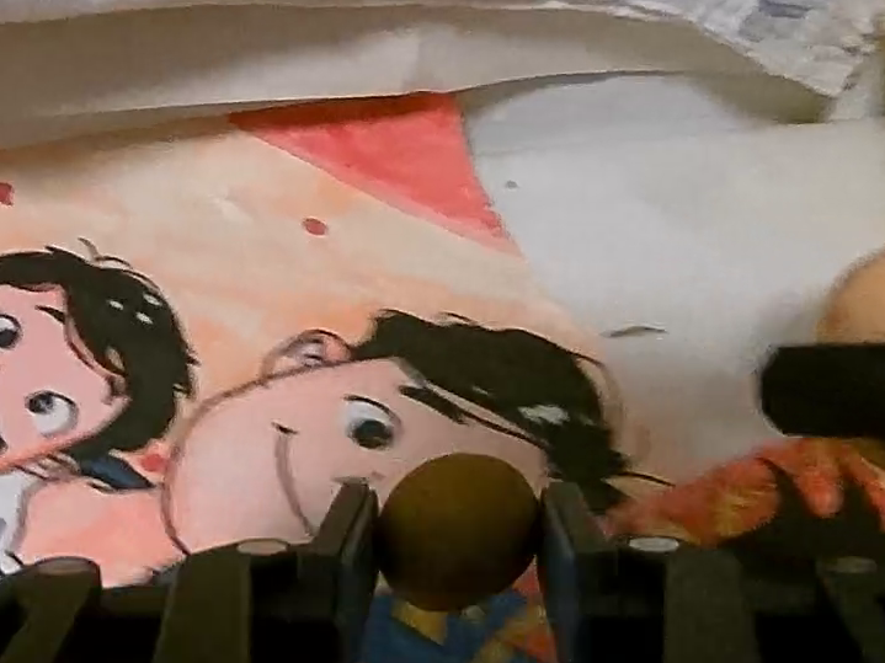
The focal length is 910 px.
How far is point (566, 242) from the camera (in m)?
0.298
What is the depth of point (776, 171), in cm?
36.1
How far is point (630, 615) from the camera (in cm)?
10.2
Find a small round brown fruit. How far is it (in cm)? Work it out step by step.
Pixel: (458, 524)
Opposite edges: (426, 461), (488, 597)
Size in the image = √((488 - 426)² + (597 - 461)²) = 149 px
Real size ≈ 2.5 cm
Depth = focal length · real size / size in the image = 910 · 2.5 / 149 = 15.3 cm
